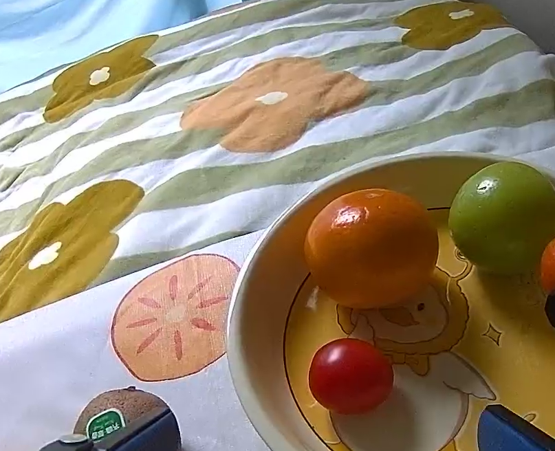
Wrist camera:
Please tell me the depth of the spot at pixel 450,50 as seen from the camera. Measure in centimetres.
Roughly 80.4 cm
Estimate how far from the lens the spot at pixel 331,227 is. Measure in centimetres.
Roughly 22.2 cm
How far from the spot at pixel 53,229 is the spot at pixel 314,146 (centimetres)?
Roughly 38.1 cm
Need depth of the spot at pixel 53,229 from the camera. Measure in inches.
Roughly 26.7 in
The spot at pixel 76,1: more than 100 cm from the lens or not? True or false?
True
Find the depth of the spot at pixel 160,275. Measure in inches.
Roughly 11.9 in
